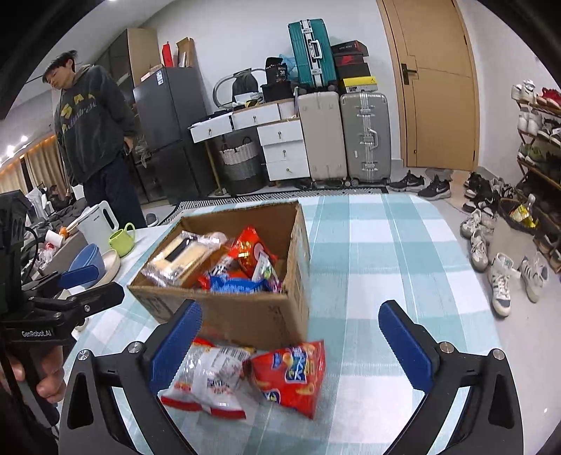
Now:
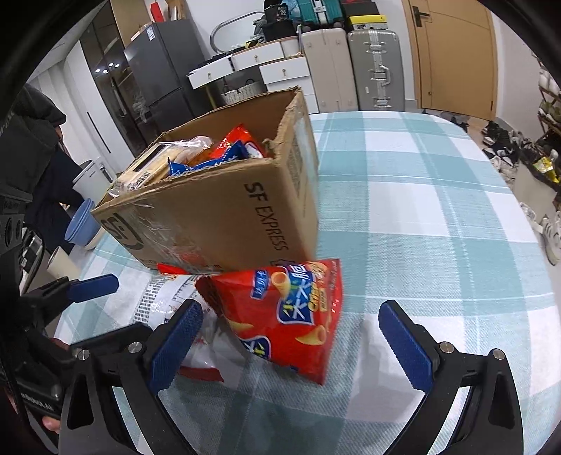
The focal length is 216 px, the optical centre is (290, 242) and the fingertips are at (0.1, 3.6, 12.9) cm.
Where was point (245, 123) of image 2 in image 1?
[253, 224]
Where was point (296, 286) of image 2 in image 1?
[296, 361]
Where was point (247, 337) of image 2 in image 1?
[267, 390]
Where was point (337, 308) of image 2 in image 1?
[322, 371]
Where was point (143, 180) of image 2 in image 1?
[178, 273]
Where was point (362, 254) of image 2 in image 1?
[340, 335]
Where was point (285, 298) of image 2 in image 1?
[290, 368]
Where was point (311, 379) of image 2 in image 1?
[305, 415]
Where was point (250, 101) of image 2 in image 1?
[259, 208]
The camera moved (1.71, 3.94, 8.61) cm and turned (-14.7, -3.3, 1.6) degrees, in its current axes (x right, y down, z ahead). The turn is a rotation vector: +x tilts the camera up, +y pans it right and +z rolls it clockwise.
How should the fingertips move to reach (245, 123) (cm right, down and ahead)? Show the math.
Match in image 1: (253, 224)
Lens distortion: too large to triangulate
Depth by eye ~ 24.6 cm
Right of the camera ~ -5.9 cm
Down from the camera ~ -15.5 cm
From the fingertips = (right, down, depth) - fingertips = (-5.9, -15.5, 24.6) - (0.1, 3.6, 12.9) = (-6.0, -19.1, 11.7) cm
Between the fingers? no
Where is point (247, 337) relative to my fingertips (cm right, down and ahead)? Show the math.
Match in image 1: (267, 390)
Lens distortion: large, but it has little effect on this depth
Without the rotation = (267, 390) rotated by (14.7, 3.3, -1.6) degrees = (285, 319)
Parallax in x = 285 - 247 = 38 px
Pixels from centre = 285 - 290 = -5 px
Depth = (focal length * move right - pixels from centre * move ahead) / parallax = (216 * 1.71 - (-5) * 8.61) / 38 = (369.36 - (-43.05)) / 38 = 412.41 / 38 = 10.9 cm
Right of the camera ~ -2.3 cm
Down from the camera ~ 5.2 cm
From the fingertips = (right, down, depth) - fingertips = (-2.3, 5.2, 10.9) - (0.1, 3.6, 12.9) = (-2.4, 1.6, -2.0) cm
Between the fingers? maybe
